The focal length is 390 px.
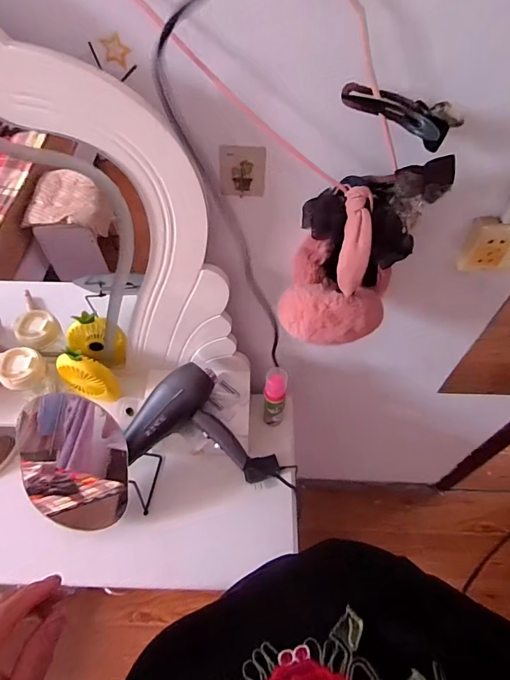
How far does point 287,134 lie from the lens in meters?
0.460

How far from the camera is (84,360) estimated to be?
0.655 m

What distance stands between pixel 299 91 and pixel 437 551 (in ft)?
4.377

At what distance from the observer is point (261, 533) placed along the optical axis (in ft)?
2.428

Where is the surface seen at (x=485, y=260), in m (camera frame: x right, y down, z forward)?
(0.322, -0.112, 0.550)

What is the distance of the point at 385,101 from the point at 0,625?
549mm

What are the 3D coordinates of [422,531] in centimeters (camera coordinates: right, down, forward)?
(52.7, 60.4, 124.1)

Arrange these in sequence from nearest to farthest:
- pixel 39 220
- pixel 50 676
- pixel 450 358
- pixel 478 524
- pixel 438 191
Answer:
pixel 438 191, pixel 450 358, pixel 50 676, pixel 478 524, pixel 39 220

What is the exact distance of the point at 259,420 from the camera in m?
0.812

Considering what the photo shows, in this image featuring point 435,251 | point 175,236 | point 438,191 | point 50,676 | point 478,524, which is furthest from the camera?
point 478,524

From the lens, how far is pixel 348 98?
0.409 m

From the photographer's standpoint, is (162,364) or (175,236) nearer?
(175,236)

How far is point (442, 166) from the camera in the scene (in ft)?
1.374

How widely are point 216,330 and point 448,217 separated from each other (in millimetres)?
398

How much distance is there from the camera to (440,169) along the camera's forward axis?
1.378 ft

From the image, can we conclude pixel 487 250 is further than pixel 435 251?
No

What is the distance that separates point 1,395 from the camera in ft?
2.566

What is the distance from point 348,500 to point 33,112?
1.315m

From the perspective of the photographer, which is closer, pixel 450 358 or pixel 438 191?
pixel 438 191

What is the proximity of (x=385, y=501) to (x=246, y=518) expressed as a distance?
712mm

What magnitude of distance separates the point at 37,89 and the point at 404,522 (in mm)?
1384

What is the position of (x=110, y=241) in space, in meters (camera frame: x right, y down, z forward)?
(-0.601, -0.410, 1.633)

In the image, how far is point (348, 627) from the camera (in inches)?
11.10
